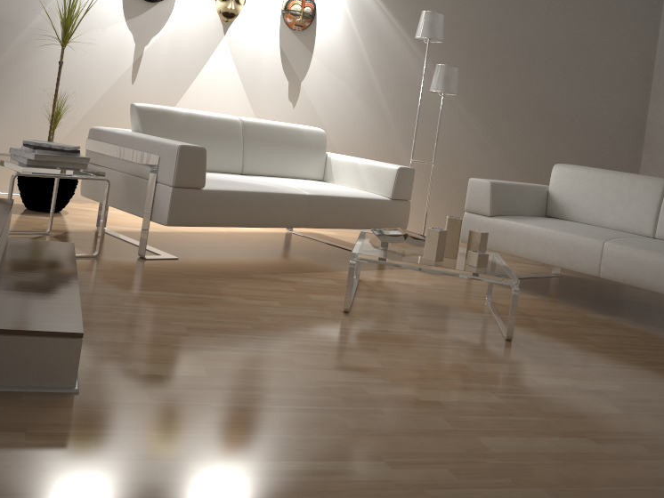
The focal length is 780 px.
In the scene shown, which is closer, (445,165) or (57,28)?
(57,28)

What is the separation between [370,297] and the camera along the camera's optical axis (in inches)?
147

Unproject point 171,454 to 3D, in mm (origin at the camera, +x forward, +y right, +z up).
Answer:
(1815, -355, -445)

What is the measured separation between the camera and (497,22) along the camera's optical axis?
241 inches

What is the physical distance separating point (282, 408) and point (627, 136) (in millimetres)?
5487

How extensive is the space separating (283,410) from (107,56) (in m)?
3.76

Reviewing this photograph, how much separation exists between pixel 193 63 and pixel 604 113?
3550 mm

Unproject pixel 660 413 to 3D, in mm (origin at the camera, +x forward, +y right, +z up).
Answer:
(2665, 1058, -519)

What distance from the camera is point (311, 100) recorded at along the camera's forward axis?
18.8 ft

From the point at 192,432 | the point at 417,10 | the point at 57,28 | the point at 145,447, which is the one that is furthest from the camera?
the point at 417,10

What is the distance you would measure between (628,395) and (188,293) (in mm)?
1693

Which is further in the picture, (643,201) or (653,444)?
(643,201)

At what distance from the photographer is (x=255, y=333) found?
112 inches

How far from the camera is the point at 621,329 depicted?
388 cm

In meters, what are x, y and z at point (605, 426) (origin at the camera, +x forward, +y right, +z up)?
(2.46, 0.81, -0.52)

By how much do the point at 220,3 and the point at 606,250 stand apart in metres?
3.04

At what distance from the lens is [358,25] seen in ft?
18.8

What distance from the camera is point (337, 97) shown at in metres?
5.81

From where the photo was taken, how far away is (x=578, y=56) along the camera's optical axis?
6.44 m

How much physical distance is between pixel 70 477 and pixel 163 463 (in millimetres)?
200

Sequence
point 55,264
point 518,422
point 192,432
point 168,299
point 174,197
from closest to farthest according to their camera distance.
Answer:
point 192,432
point 518,422
point 55,264
point 168,299
point 174,197

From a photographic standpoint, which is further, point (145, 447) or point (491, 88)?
point (491, 88)

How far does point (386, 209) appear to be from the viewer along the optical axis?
4.74 metres
